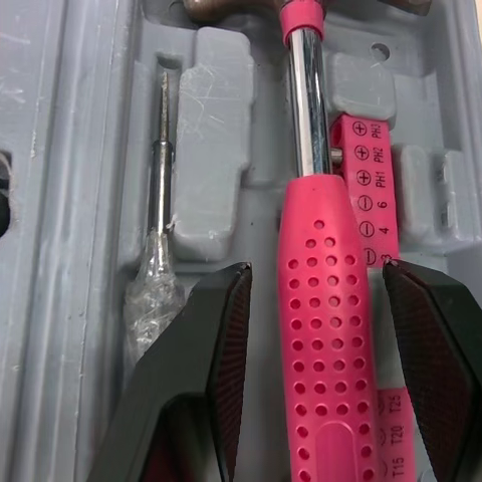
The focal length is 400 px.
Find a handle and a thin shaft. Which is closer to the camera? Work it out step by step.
Handle: pixel (326, 341), depth ≈ 8.6 cm
Thin shaft: pixel (306, 64), depth ≈ 10.8 cm
Comparison: 8.6 < 10.8
Closer to the camera: handle
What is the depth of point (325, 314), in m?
0.09
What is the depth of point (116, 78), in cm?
9.8
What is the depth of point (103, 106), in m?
0.10
